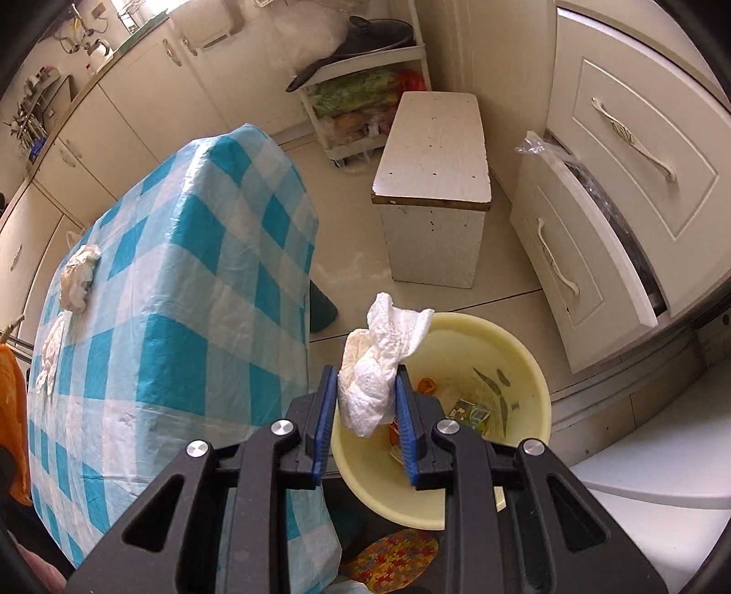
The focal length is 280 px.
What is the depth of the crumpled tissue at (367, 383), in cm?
12.2
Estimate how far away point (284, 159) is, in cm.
34.0
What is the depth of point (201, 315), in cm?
17.7
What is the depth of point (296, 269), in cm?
38.0
